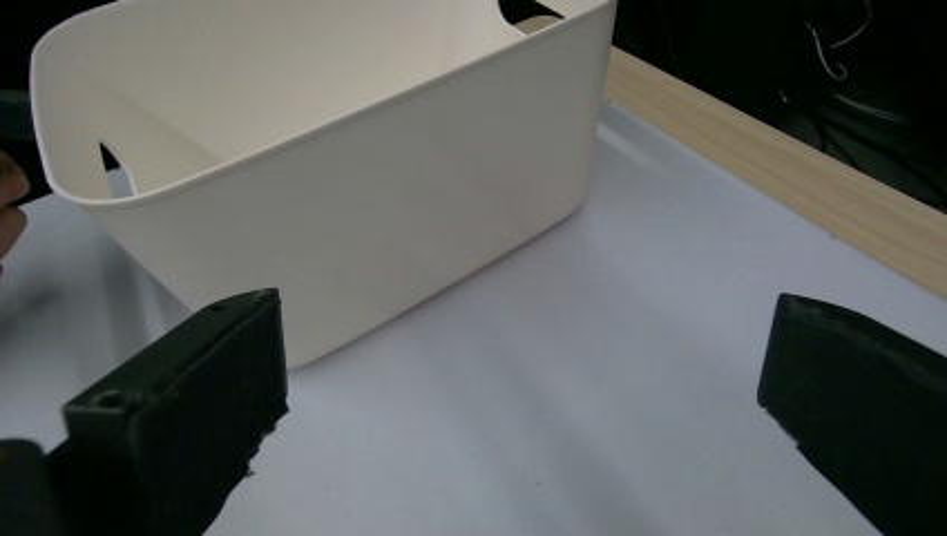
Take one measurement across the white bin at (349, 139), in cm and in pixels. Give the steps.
Physical size ≈ 25.7 cm
Opposite edges: (52, 183), (586, 183)
Size in pixels = 586 − 52 = 534 px
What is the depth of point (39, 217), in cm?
39.9
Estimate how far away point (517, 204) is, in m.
0.277
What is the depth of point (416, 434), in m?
0.253
